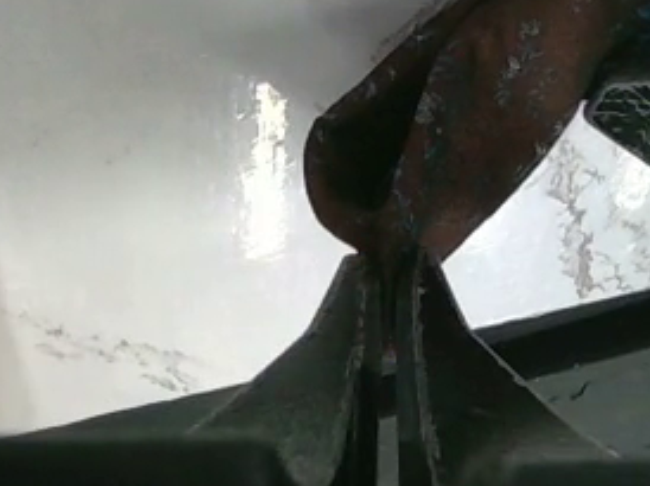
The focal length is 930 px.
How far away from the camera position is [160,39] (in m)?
0.140

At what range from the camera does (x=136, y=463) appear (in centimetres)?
3.6

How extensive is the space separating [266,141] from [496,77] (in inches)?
1.64

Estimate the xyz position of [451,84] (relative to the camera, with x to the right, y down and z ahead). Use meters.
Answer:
(0.020, -0.025, 0.146)

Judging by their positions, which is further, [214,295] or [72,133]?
[214,295]

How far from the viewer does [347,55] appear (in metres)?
0.153

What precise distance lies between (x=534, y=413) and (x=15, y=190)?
0.100m

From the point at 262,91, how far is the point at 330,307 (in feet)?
0.160

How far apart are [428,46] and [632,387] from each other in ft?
0.570

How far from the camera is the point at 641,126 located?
158 mm

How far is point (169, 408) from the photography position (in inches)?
8.55

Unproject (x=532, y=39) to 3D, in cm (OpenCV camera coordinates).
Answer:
(3.3, -3.3, 14.5)

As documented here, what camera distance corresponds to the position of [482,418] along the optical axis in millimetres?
84

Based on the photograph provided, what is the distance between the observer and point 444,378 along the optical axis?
0.095 metres

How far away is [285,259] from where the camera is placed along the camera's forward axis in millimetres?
189

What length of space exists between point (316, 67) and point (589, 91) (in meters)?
0.048

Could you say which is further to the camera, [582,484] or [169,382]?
[169,382]

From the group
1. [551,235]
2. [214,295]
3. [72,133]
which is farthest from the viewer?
[551,235]

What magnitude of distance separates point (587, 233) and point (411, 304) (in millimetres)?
111

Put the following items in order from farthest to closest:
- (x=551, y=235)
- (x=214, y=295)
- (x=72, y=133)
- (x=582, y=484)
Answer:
(x=551, y=235), (x=214, y=295), (x=72, y=133), (x=582, y=484)

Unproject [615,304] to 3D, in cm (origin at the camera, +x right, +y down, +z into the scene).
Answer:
(8.0, 1.7, 25.2)

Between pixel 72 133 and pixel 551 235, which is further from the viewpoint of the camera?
pixel 551 235

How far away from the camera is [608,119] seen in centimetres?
16.1
